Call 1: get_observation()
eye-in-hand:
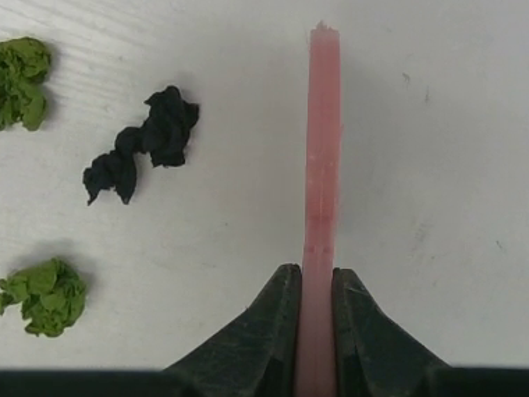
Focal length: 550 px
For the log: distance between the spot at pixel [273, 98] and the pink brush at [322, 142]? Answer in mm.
~134 mm

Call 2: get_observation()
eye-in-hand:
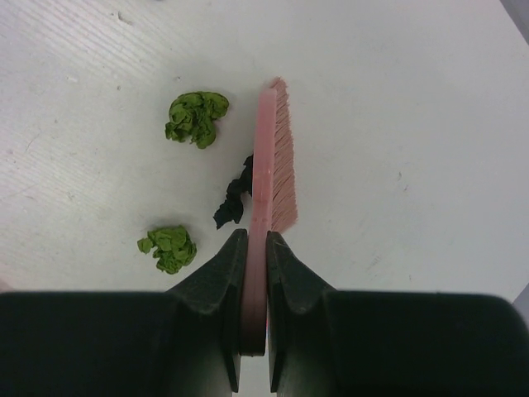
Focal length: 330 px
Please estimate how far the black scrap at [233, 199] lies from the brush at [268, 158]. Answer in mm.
~103 mm

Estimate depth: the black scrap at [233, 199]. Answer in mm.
~253 mm

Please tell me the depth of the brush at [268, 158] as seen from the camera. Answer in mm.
~156 mm

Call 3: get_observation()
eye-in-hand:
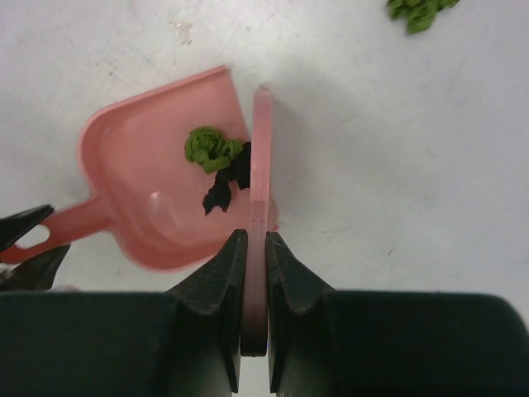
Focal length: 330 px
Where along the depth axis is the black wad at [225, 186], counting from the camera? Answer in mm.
~277 mm

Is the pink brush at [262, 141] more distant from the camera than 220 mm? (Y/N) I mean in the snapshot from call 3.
N

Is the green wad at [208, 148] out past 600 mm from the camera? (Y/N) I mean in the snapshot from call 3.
N

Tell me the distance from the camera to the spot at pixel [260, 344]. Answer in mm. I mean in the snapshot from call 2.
~101 mm

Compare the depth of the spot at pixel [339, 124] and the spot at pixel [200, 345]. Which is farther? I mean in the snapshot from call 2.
the spot at pixel [339, 124]

